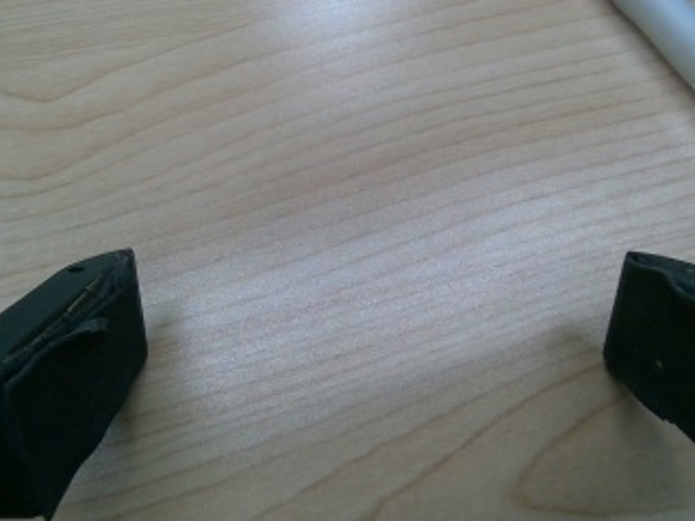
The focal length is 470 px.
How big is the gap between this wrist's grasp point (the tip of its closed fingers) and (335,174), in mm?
24

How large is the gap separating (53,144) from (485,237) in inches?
4.28

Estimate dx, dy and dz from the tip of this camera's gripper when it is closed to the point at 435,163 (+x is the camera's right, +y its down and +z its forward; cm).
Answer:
(1.7, -2.6, 0.5)

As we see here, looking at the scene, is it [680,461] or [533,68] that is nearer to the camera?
[680,461]

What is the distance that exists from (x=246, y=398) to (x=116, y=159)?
0.222ft

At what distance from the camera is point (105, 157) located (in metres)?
0.114

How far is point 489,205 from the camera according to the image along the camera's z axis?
11.2 centimetres

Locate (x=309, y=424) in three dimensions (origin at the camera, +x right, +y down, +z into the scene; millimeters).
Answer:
(-8, 32, 92)

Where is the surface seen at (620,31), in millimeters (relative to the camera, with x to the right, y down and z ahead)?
(77, -65, 137)

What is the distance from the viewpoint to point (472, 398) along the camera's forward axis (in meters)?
0.095

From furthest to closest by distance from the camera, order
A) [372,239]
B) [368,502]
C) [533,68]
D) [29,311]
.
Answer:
1. [533,68]
2. [372,239]
3. [368,502]
4. [29,311]

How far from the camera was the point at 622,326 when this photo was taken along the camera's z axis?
0.260 feet

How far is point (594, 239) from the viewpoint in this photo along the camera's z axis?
110mm

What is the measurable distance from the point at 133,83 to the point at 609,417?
0.451 feet

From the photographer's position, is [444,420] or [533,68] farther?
[533,68]

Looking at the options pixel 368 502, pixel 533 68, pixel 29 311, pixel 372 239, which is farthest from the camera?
pixel 533 68

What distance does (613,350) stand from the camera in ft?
0.311

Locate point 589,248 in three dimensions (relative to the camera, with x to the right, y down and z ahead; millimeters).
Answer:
(55, -3, 109)

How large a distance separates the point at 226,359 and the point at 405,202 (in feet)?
0.176

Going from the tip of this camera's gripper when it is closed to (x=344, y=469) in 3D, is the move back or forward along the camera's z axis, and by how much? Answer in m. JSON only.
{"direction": "back", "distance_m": 0.023}

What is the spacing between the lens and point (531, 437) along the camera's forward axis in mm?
92

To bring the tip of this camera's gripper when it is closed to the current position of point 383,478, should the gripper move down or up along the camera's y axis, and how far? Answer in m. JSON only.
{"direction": "down", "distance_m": 0.039}

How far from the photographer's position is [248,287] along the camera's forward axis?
10.2 centimetres

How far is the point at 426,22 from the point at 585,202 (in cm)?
6.8

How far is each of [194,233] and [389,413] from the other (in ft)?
0.191

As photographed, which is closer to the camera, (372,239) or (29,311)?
(29,311)

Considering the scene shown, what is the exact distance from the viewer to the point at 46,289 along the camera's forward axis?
69 millimetres
